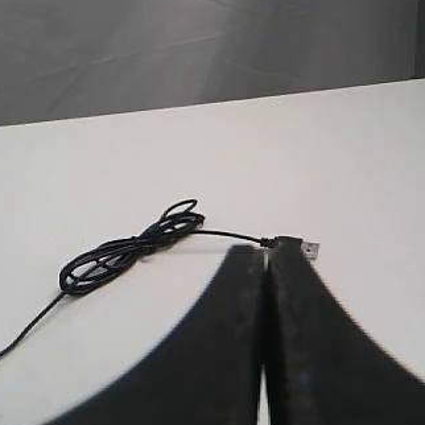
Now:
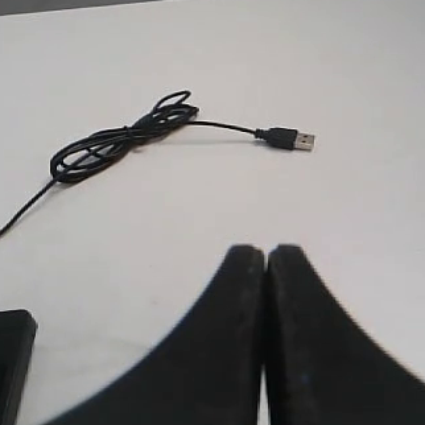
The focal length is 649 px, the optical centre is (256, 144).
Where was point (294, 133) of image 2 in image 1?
[299, 242]
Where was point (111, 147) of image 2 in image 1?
[119, 257]
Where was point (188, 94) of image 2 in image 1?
[195, 202]
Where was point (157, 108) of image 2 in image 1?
[165, 217]
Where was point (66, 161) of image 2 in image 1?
[75, 273]
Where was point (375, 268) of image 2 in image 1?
hidden
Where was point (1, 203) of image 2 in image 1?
[10, 317]
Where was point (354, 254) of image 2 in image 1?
hidden
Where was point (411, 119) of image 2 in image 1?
[412, 227]
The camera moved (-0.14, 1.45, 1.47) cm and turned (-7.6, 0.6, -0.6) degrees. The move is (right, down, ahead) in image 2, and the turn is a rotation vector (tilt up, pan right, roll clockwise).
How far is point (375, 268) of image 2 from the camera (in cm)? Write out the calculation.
Match in image 1: hidden, so can't triangulate
Depth ≈ 32.8 cm
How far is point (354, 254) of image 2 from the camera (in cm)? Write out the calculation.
Match in image 1: hidden, so can't triangulate
Depth ≈ 33.8 cm
